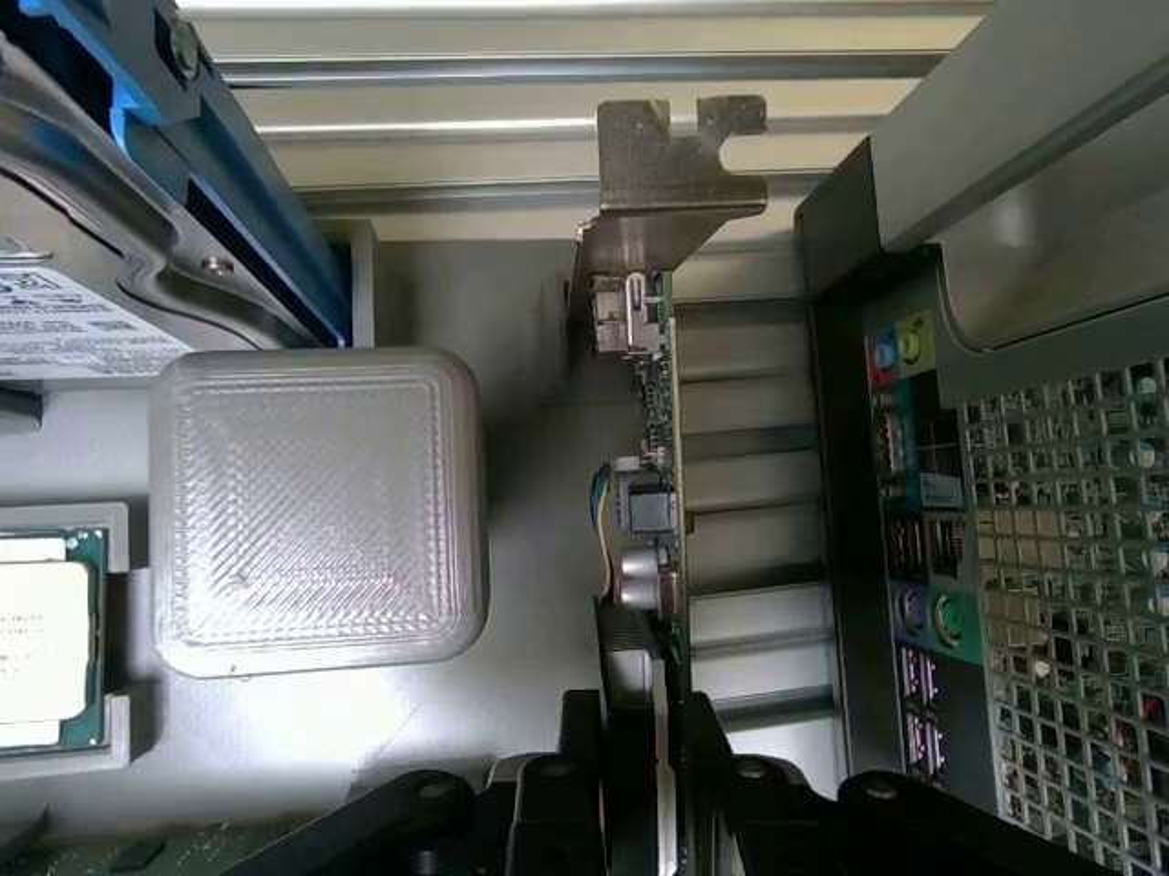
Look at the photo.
Query: In this image, is the grey parts tray narrower than 1cm? Answer yes or no.
Result: No
Query: How far from the camera would you say the grey parts tray is?
Result: About 6.0cm
